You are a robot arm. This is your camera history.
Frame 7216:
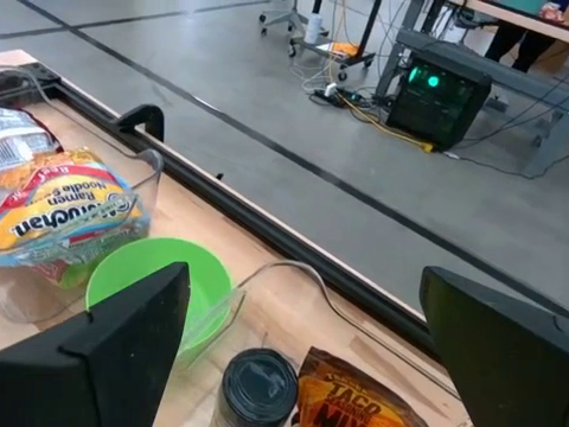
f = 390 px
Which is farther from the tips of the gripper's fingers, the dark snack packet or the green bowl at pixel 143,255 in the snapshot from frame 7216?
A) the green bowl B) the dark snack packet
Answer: A)
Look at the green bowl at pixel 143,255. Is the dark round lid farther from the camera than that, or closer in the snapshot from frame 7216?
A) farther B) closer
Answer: B)
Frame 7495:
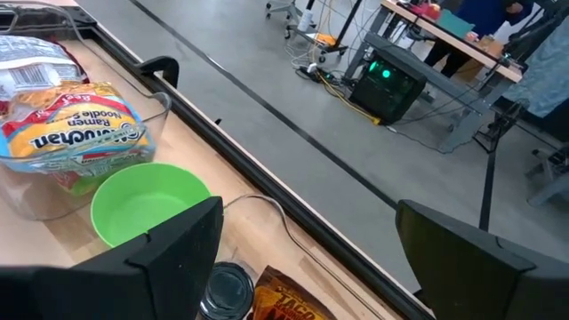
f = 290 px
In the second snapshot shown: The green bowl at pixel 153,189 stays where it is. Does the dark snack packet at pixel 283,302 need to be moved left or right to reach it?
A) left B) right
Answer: A)
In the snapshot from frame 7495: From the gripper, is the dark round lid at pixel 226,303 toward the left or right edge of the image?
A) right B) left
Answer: B)
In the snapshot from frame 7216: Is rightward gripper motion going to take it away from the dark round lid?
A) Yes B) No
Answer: A)
